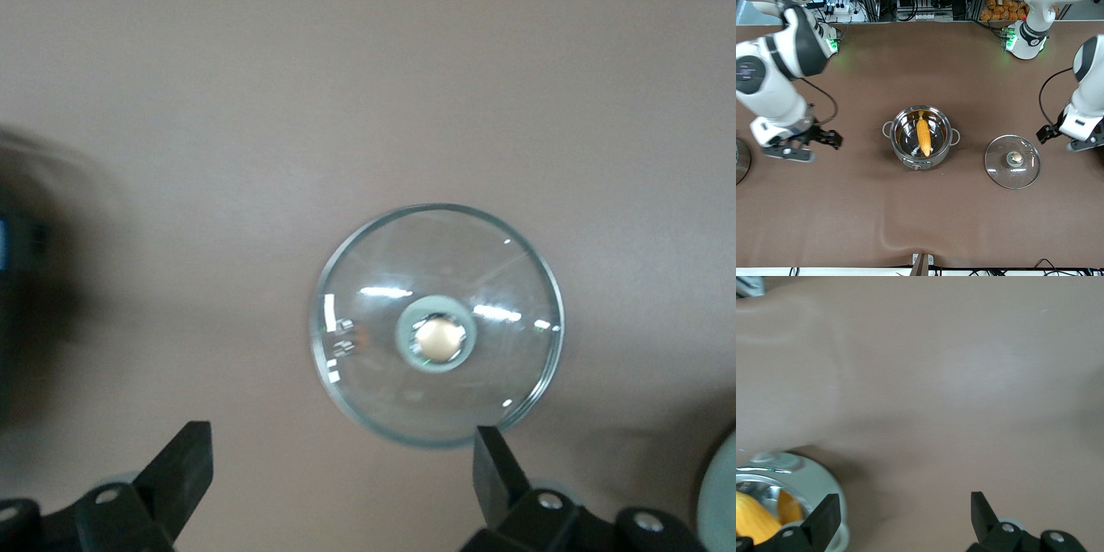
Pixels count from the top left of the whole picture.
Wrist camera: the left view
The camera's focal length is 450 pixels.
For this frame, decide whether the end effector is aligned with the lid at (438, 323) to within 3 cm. no
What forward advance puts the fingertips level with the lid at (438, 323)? 22.0 cm
